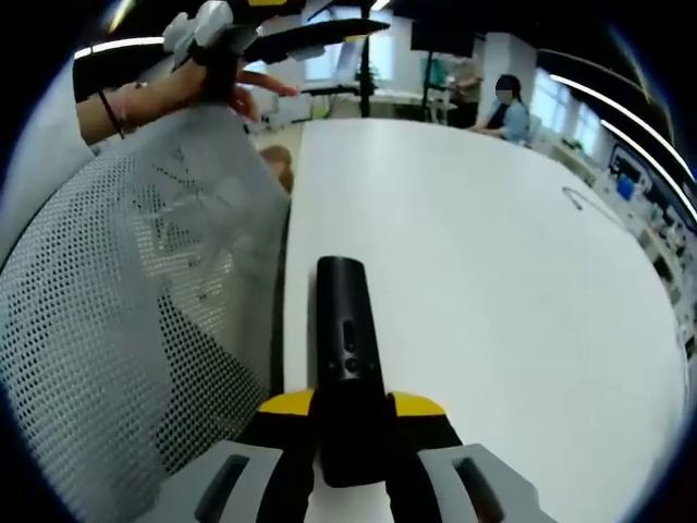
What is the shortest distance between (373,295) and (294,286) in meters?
0.062

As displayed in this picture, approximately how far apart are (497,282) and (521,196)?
0.257 m

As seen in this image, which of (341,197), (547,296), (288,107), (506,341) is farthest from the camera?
(288,107)

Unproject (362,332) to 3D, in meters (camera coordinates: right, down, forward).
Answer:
(0.007, 0.030, 0.129)

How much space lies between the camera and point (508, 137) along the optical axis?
4.226 ft

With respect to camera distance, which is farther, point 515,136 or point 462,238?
point 515,136

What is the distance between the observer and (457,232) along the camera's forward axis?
22.6 centimetres

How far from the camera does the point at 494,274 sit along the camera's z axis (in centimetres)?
18.9

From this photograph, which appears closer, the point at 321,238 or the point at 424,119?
the point at 321,238

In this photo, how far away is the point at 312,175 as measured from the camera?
30.8 cm

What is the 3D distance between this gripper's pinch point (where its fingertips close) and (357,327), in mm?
29

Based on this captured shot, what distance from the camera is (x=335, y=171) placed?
1.036 feet

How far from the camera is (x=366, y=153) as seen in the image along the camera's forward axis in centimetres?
37.2

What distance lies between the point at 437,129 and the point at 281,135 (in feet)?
9.079

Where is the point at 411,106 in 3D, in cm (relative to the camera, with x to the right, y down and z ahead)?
(53.3, -151.4, 152.7)

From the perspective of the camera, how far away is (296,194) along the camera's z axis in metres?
0.270

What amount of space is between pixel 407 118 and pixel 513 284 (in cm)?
205.9

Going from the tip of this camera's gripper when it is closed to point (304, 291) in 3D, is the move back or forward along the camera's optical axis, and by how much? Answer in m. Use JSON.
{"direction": "forward", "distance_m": 0.050}

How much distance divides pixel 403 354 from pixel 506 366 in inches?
3.25

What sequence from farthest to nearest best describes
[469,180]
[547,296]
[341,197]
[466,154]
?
1. [466,154]
2. [469,180]
3. [341,197]
4. [547,296]

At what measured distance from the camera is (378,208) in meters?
0.251

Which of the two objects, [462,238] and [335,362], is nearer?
[335,362]

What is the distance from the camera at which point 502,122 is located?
1.296 metres

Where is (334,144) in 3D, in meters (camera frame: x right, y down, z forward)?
(-0.030, -0.275, 0.407)

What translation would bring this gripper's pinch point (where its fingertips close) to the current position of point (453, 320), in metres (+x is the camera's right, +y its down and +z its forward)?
(0.067, -0.025, 0.032)

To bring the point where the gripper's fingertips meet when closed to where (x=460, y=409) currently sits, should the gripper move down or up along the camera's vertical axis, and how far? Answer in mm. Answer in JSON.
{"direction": "down", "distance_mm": 26}

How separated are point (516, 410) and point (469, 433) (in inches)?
1.65
